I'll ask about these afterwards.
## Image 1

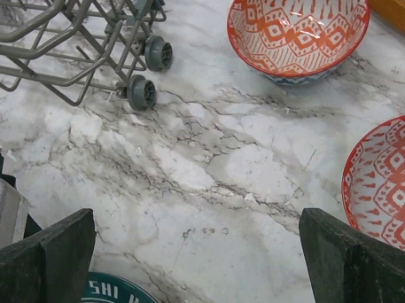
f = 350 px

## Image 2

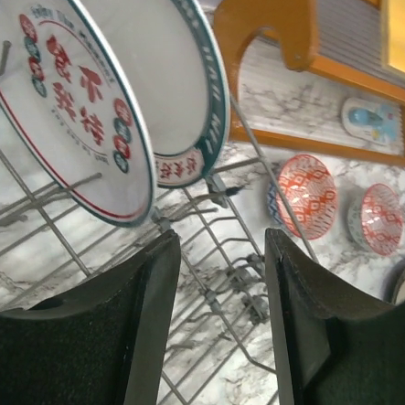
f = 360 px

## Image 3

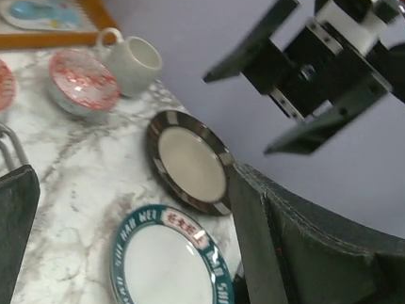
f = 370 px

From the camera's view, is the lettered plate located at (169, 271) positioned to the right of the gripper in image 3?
Yes
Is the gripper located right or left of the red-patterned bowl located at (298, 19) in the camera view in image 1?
left
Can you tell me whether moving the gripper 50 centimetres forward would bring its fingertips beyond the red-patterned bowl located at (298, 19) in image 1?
Yes
